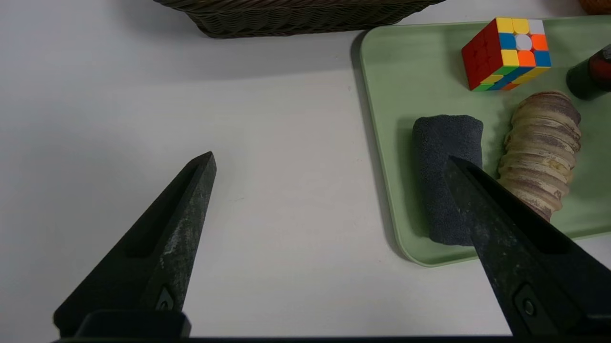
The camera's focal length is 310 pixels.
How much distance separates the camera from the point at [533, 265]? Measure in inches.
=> 2.9 inches.
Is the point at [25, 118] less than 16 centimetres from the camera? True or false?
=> False.
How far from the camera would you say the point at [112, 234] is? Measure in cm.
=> 28.2 centimetres.
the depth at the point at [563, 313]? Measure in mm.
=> 66 millimetres.
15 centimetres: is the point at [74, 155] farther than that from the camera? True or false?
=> True.
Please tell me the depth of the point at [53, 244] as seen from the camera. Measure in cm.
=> 27.4 centimetres.
